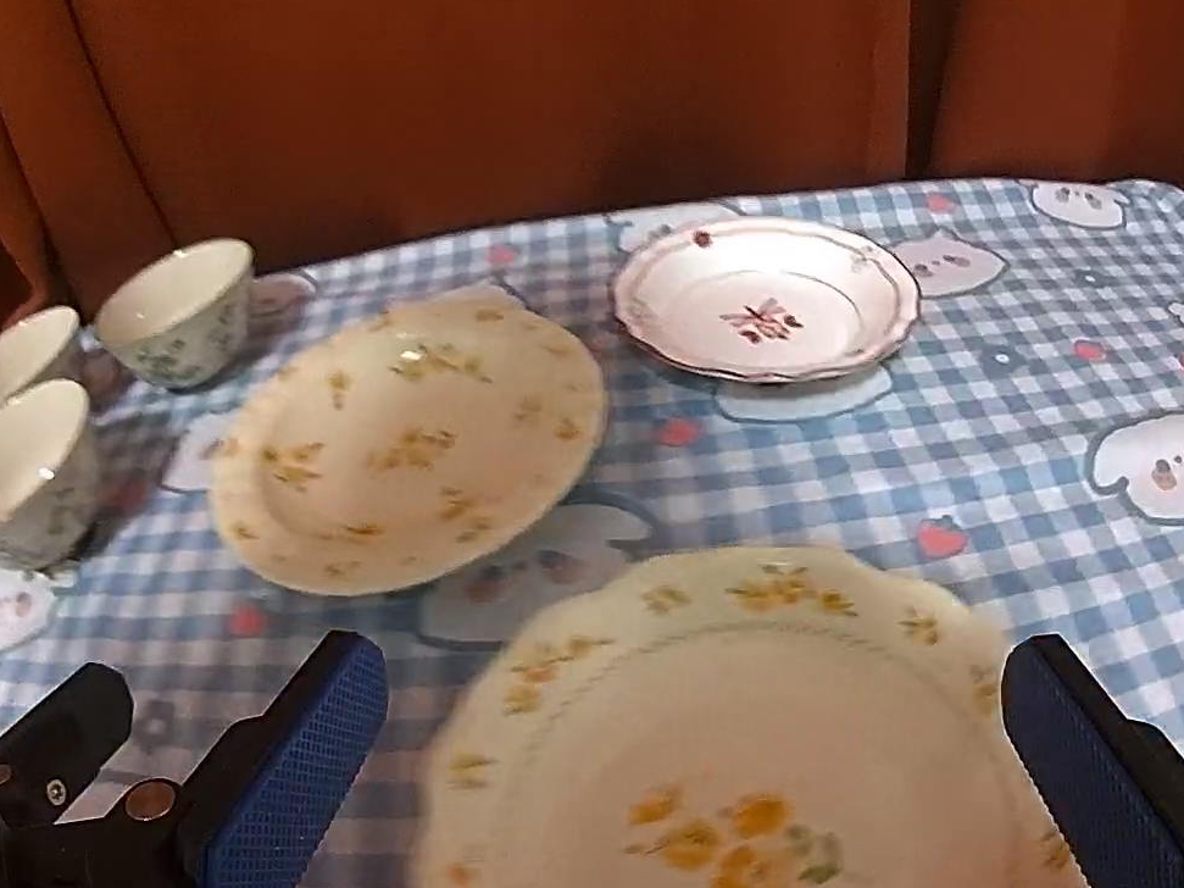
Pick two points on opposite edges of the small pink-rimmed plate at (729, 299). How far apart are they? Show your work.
Physical size ≈ 17.5 cm
Opposite edges: (613, 293), (919, 307)
Size in pixels = √((919 - 613)² + (307 - 293)²) = 306 px
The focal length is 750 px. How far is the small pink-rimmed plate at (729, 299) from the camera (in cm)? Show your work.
Depth = focal length · physical size / size in pixels = 750 · 17.5 / 306 = 42.9 cm
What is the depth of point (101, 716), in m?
0.105
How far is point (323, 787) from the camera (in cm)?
8.5
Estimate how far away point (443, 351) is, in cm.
41.0
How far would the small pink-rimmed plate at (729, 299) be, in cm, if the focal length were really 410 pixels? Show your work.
Depth = focal length · physical size / size in pixels = 410 · 17.5 / 306 = 23.4 cm
